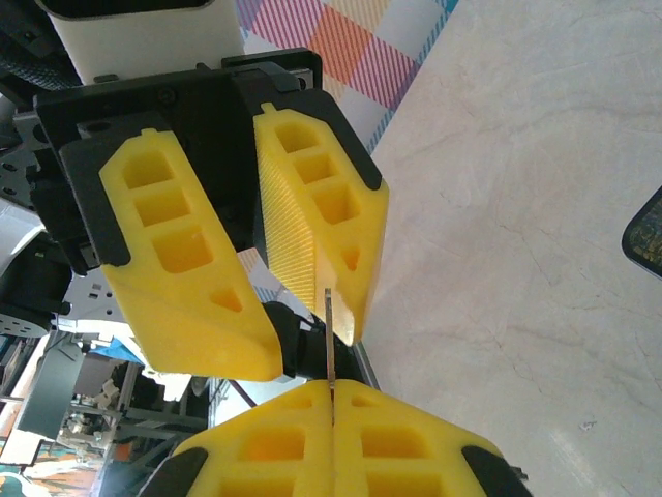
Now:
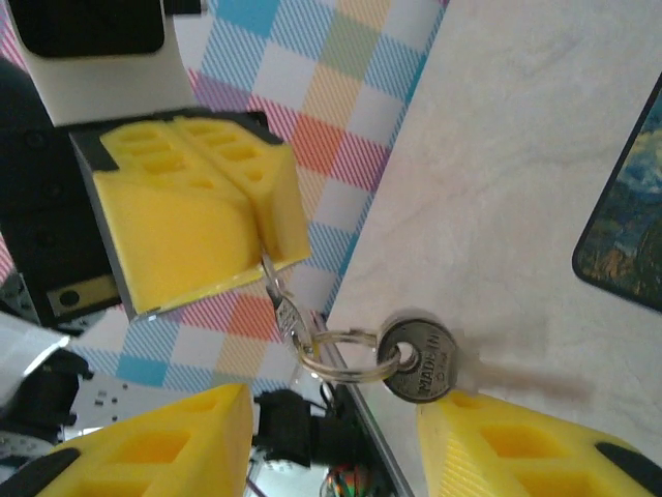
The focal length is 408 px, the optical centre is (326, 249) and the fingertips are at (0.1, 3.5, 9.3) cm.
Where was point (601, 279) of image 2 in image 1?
[654, 261]
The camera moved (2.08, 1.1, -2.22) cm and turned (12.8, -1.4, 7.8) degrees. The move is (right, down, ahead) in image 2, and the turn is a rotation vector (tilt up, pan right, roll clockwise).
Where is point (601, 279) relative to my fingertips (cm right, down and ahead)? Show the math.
Match in image 1: (654, 261)
Lens distortion: small
Without the rotation = (654, 261) rotated by (-12.8, 1.4, -7.8) degrees = (682, 307)
Parallax in x = 682 - 601 = 81 px
Pixels from centre = 682 - 326 = 356 px
Depth = (focal length * move right - pixels from centre * move ahead) / parallax = (408 * 2.08 - 356 * (-2.22)) / 81 = (848.64 - (-790.32)) / 81 = 1638.96 / 81 = 20.2 cm
Right of the camera: about 13.8 cm
Down from the camera: about 1.5 cm
From the fingertips = (right, down, depth) - fingertips = (13.8, 1.5, 20.2) - (0.1, 3.5, 9.3) = (13.7, -2.0, 10.9) cm
Would the fingertips close on that exact spot? no
